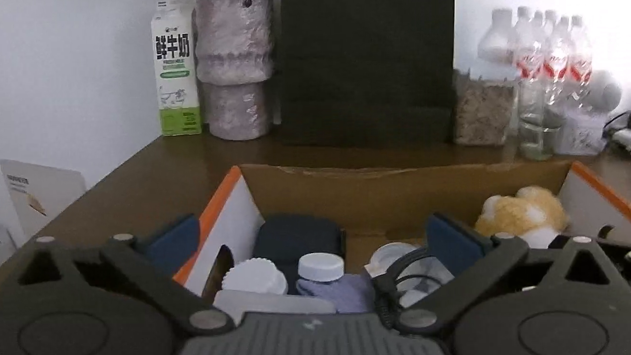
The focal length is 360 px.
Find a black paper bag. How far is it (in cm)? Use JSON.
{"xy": [368, 37], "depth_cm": 49.1}
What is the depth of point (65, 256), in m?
0.070
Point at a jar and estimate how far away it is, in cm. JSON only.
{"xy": [482, 113], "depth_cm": 50.4}
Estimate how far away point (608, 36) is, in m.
0.521
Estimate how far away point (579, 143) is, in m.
0.466
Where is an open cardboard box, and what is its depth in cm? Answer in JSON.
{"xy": [394, 175], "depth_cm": 30.0}
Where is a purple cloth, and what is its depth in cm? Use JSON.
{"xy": [356, 290], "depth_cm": 21.5}
